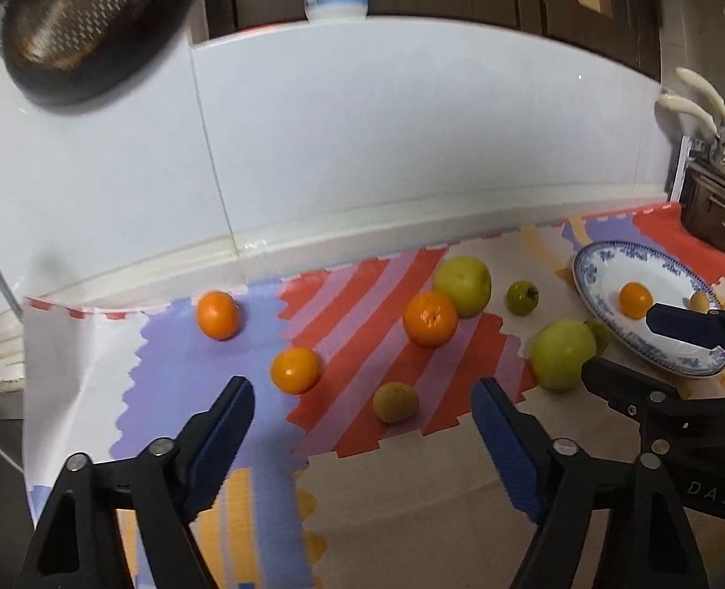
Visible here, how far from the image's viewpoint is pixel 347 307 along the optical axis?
292 millimetres

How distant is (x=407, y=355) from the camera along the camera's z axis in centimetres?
24.1

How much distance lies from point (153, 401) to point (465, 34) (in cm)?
42.4

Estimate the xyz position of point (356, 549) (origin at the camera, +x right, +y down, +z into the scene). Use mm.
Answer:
(-3, 131, 133)

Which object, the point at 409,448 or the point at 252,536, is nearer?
the point at 252,536

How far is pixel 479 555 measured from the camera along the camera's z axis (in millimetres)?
121

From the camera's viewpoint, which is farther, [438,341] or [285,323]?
[285,323]

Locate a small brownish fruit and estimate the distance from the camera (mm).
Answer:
(395, 401), 187 mm

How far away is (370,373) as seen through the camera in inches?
9.04

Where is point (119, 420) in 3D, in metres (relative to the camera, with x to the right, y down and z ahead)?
(-0.198, 0.103, 0.200)

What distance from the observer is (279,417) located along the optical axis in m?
0.206

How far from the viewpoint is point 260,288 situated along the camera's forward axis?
313 millimetres

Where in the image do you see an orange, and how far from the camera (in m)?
[295,369], 0.209 m

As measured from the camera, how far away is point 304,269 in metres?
0.322

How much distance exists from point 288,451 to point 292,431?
15 mm

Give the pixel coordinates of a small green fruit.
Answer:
[522,296]

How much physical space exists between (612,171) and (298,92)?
437mm

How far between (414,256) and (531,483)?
28.0 cm

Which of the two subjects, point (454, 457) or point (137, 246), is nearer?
point (454, 457)

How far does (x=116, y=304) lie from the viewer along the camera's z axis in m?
0.285
